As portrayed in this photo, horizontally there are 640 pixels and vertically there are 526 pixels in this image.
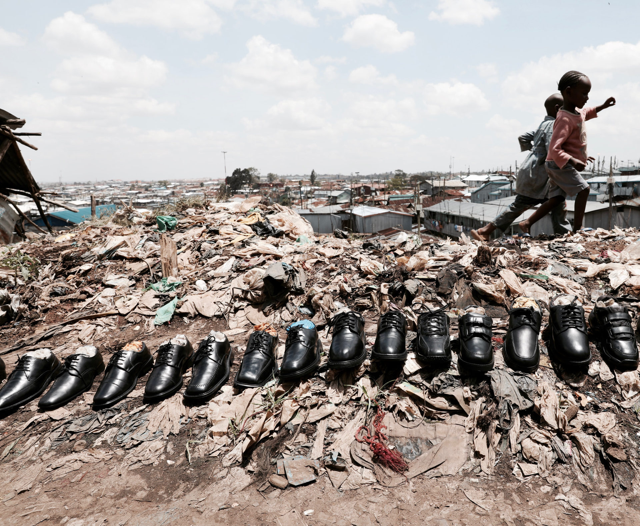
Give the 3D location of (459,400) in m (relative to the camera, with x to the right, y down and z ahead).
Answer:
(0.84, 0.82, 2.13)

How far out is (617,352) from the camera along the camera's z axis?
2246mm

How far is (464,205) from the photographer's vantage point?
87.5 feet

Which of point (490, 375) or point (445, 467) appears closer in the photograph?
point (445, 467)

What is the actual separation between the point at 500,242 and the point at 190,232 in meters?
4.91

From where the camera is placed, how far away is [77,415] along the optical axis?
8.02 ft

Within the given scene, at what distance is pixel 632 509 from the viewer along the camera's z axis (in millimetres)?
1547

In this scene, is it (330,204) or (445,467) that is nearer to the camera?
(445,467)

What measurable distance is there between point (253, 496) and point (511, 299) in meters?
2.66

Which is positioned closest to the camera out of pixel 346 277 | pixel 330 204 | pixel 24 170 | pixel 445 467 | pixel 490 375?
pixel 445 467

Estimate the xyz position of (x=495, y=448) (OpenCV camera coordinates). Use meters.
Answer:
(0.93, 0.98, 1.88)

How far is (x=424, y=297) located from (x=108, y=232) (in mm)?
6128

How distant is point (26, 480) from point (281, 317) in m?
2.18

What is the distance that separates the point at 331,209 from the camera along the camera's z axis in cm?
2403

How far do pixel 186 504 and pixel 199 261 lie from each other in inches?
149

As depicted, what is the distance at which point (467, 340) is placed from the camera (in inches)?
91.9

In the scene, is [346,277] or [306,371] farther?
[346,277]

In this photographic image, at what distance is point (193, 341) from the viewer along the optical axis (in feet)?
11.1

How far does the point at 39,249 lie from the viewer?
6066 millimetres

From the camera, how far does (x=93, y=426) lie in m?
2.32

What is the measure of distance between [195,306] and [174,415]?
1.71 meters

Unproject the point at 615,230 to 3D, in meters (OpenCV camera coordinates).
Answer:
(4.55, -0.51, 5.49)

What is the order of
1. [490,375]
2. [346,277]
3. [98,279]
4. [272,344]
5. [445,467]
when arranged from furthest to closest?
[98,279] → [346,277] → [272,344] → [490,375] → [445,467]
